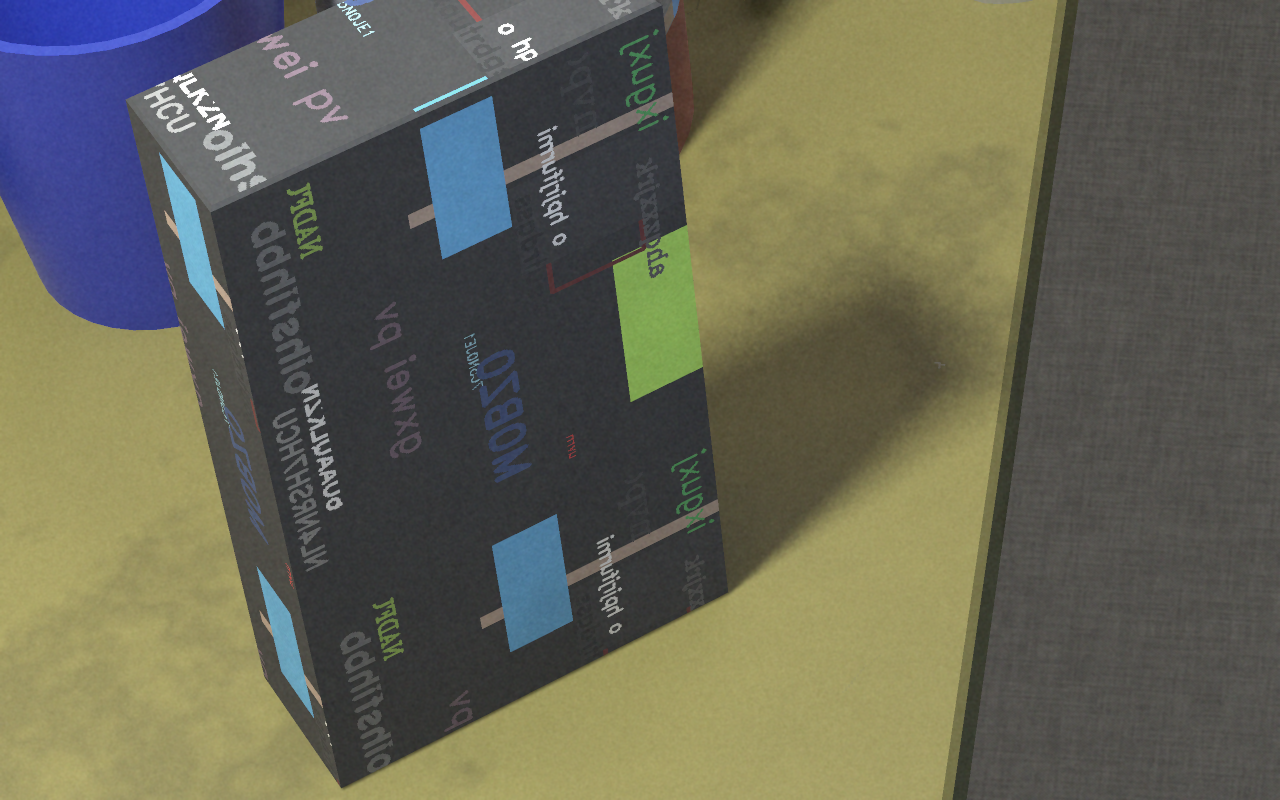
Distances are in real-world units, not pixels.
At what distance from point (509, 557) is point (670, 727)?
0.185 ft

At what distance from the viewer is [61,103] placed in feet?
3.152

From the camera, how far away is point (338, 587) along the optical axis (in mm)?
888

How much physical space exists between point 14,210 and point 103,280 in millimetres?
26

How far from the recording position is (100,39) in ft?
3.430

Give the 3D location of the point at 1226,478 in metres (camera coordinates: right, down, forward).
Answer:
(0.265, 0.035, 1.948)

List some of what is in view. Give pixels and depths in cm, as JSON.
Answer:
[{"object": "box", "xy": [440, 350], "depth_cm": 85.9}]

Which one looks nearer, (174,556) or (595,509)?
(595,509)

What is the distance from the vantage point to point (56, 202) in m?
0.994

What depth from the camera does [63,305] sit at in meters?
1.038

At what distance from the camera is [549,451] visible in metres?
0.896

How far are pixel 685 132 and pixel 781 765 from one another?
0.196 m

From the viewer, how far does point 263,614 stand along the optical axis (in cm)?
92.4

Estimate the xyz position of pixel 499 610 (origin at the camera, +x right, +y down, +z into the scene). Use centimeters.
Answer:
(-3.0, 4.5, 92.1)

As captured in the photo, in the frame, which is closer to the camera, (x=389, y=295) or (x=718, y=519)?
(x=389, y=295)

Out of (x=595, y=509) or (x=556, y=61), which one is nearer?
(x=556, y=61)

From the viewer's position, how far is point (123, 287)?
101.7cm
